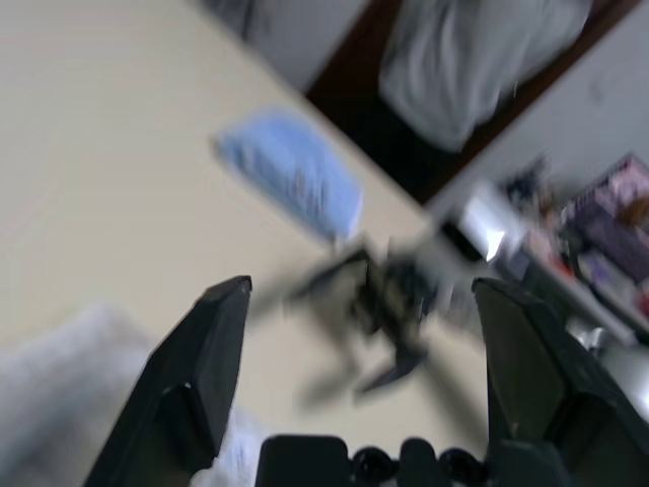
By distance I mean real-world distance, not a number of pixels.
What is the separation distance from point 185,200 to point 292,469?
14.12 inches

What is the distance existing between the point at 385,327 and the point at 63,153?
30.4cm

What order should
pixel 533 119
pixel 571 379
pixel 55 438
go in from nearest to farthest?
pixel 571 379
pixel 55 438
pixel 533 119

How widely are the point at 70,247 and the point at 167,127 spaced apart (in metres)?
0.232

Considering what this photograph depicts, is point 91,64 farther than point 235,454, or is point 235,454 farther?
point 91,64

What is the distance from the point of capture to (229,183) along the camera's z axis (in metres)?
0.454

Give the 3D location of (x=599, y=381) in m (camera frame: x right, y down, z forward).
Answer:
(0.051, 0.025, 0.074)

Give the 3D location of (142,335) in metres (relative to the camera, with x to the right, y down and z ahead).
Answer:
(-0.119, 0.056, 0.259)

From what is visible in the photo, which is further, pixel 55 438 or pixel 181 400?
pixel 55 438

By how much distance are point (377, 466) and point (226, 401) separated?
1.79 inches

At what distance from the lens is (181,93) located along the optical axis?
535 mm

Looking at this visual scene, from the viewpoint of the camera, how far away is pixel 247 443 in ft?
0.829

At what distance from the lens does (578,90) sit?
1.612 meters

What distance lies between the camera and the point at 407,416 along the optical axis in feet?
1.184

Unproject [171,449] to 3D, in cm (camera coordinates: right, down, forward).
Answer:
(-2.9, 3.8, 7.5)

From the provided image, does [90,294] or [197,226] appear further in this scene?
[197,226]

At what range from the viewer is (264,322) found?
1.098ft

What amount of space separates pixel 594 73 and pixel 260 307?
71.89 inches

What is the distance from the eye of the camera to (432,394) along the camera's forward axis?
1.343ft

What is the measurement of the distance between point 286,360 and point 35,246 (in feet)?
0.633

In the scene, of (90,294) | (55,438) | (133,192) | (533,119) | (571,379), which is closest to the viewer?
(571,379)

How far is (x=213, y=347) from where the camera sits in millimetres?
86

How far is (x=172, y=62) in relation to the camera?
0.592m
